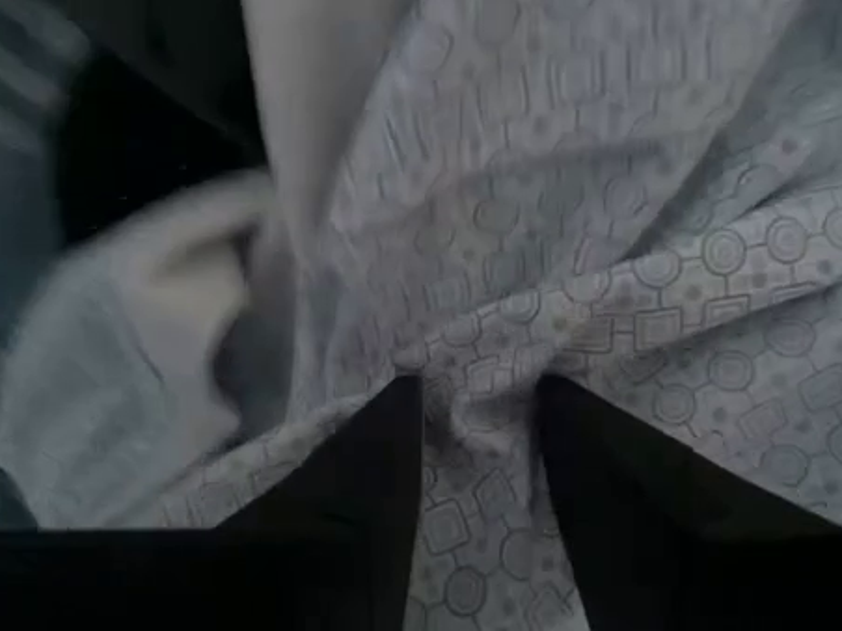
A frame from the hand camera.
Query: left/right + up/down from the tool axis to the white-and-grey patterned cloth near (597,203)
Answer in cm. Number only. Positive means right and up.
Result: [1.5, 3.8]
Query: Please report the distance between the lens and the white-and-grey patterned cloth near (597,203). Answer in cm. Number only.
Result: 9.1
